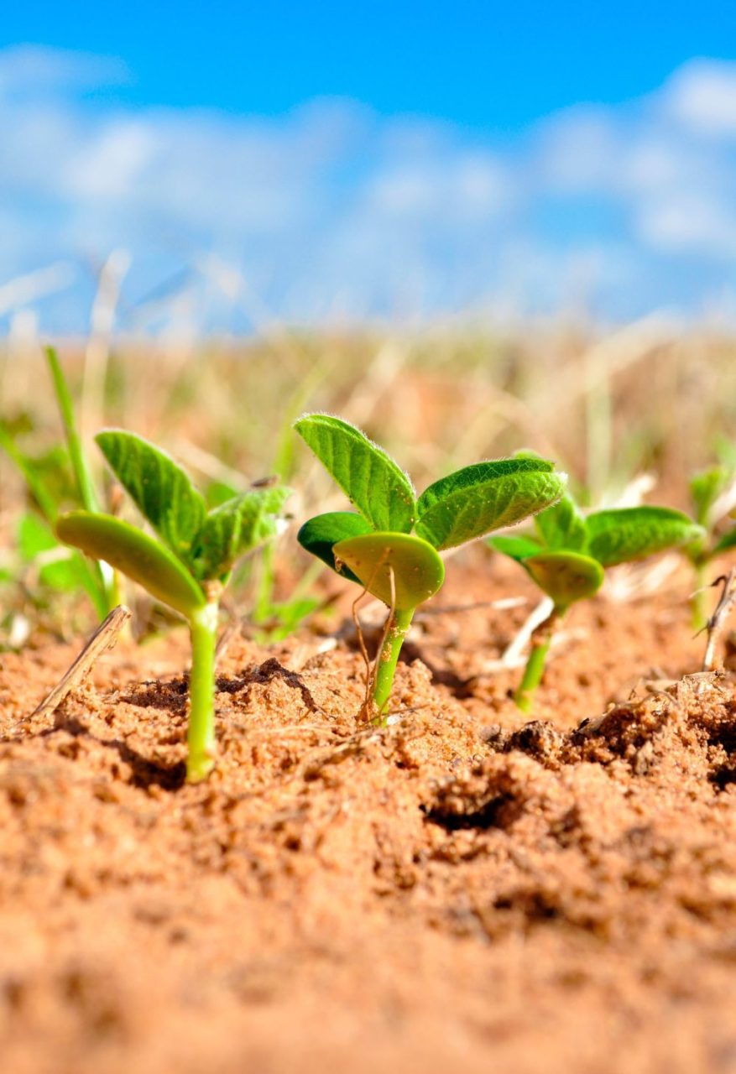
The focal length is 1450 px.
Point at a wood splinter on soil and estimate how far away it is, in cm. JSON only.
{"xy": [85, 659], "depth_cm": 25.0}
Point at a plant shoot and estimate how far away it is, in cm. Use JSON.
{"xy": [179, 555], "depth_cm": 22.4}
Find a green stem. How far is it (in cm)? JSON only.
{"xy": [202, 694], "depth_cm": 21.9}
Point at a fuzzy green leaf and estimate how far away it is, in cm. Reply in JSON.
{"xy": [486, 498], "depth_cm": 23.3}
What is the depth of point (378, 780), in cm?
22.4
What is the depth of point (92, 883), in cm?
19.4
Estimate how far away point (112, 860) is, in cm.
19.9
